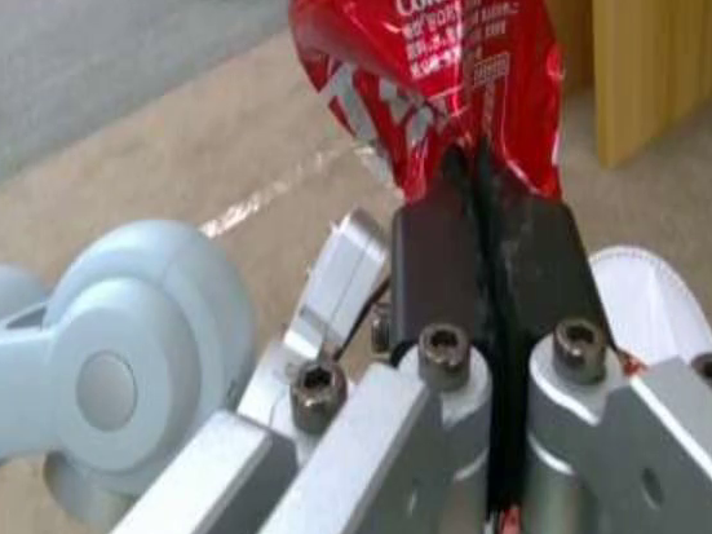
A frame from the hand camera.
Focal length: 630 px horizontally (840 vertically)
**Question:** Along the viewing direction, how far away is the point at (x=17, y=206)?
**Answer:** about 1.380 m

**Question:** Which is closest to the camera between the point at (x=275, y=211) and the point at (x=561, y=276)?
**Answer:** the point at (x=561, y=276)

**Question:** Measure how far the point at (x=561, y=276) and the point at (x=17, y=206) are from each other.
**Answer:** about 1.478 m

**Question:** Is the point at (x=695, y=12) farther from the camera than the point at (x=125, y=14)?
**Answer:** no

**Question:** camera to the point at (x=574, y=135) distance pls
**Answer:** about 1.009 m

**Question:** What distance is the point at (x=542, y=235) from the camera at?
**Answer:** about 0.111 m

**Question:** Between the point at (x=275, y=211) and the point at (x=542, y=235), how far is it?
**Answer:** about 1.016 m

